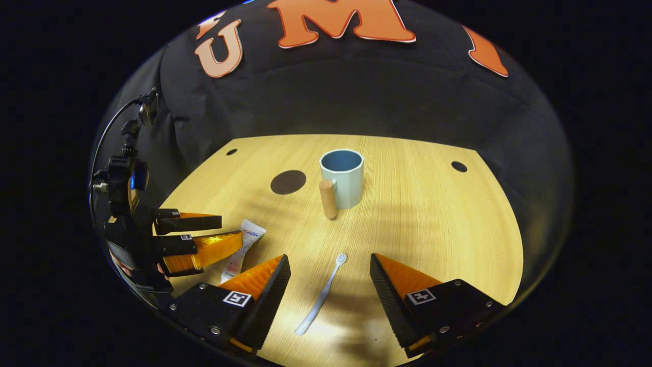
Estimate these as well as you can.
* **depth reading for the bare wood-grain desktop at <417, 214> (centimetres):** 28.9
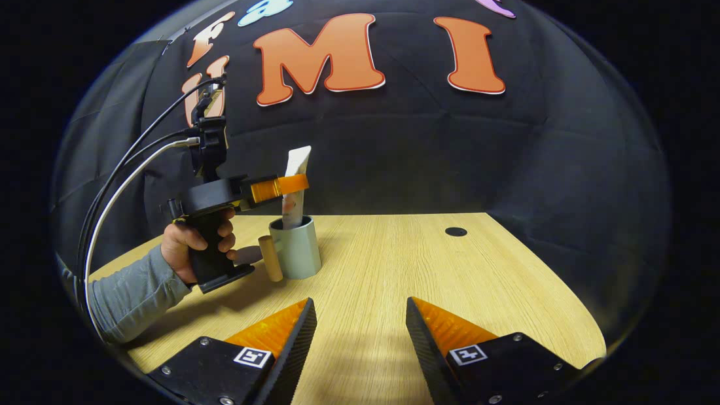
* **depth reading for the spot at pixel <205, 339> (centimetres):** 5.8
